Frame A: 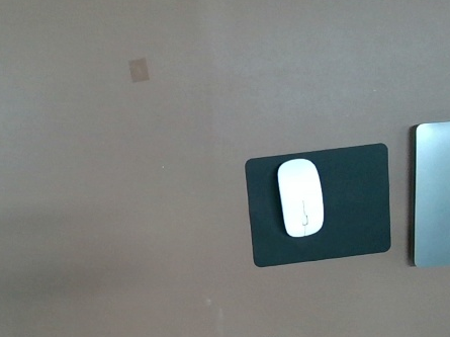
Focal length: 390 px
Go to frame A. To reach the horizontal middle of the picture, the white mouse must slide left.
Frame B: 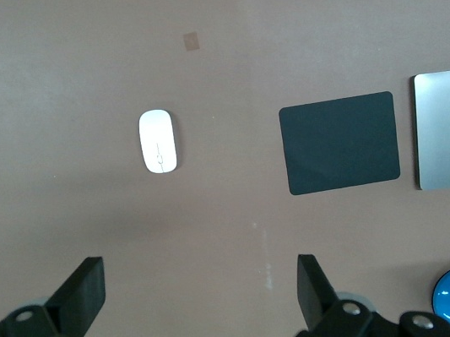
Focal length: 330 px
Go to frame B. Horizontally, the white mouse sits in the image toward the left.
